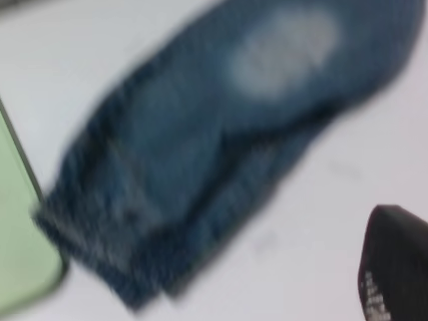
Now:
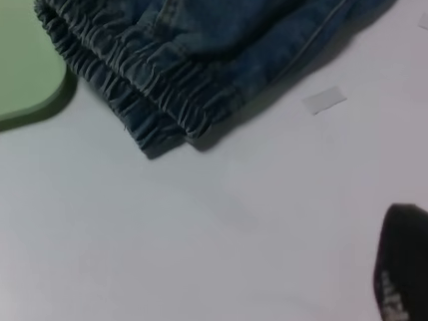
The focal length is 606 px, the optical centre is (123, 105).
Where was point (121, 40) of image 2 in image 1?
[100, 230]
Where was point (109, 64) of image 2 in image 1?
[95, 254]
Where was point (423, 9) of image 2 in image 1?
[328, 159]
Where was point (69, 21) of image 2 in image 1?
[62, 227]
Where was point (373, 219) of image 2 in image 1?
out of view
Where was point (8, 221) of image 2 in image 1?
out of view
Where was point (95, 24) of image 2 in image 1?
[81, 225]
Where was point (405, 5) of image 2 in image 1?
[314, 158]
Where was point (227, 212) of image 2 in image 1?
out of view
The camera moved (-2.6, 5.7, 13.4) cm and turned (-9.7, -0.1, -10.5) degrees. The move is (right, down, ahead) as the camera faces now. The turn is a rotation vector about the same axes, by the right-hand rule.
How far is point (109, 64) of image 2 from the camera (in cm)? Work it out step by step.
In image 1: (95, 254)
Lens distortion: small
Corrected for the turn = (95, 254) rotated by (9.7, 0.1, 10.5) degrees = (80, 142)
Disparity in y = 142 - 64 = 78 px
Pixels from centre = 142 - 105 = 37 px
Depth = (focal length × move down - pixels from centre × move ahead) / disparity = (606 × 5.7 - 37 × 13.4) / 78 = (3454.2 - 495.8) / 78 = 2958.4 / 78 = 37.9 cm
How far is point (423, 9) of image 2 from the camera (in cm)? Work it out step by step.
In image 1: (328, 159)
Lens distortion: small
Corrected for the turn = (328, 159) rotated by (9.7, 0.1, 10.5) degrees = (324, 93)
Disparity in x = 324 - 423 = -99 px
Pixels from centre = 324 - 123 = 201 px
Depth = (focal length × move right - pixels from centre × move ahead) / disparity = (606 × (-2.6) - 201 × 13.4) / (-99) = (-1575.6 - 2693.4) / (-99) = -4269 / (-99) = 43.1 cm
